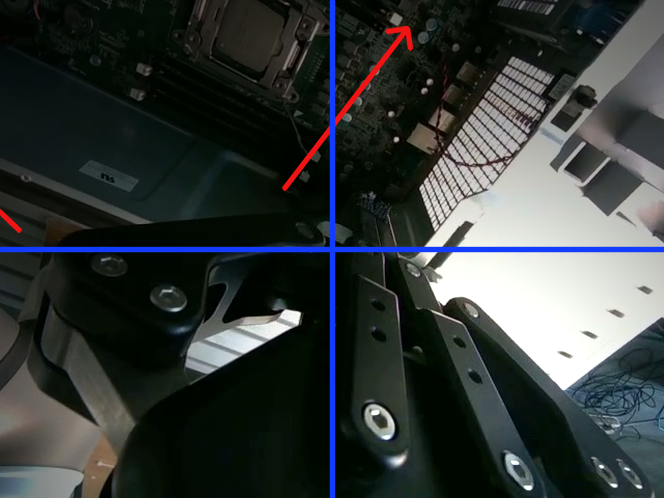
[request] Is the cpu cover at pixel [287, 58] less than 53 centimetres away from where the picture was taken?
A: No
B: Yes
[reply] B
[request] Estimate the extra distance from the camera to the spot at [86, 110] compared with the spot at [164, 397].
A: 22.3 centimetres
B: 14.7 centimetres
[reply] A
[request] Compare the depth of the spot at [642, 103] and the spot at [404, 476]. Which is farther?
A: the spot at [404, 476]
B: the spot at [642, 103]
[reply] B
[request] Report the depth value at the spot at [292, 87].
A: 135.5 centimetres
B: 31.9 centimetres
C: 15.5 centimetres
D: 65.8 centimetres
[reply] B
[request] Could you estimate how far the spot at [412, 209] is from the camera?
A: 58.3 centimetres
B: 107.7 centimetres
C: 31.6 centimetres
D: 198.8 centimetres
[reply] C
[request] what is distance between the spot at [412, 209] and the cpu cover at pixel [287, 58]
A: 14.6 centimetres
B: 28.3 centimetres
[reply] A
